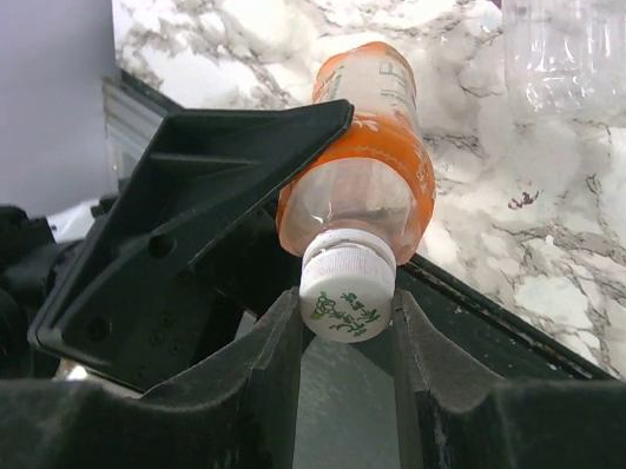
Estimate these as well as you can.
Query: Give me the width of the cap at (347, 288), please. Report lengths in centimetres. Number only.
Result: 2.8
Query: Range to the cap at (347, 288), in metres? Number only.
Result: 0.136
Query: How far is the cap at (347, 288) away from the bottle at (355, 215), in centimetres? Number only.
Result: 3.1
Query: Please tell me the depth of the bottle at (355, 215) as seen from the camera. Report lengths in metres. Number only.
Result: 0.157
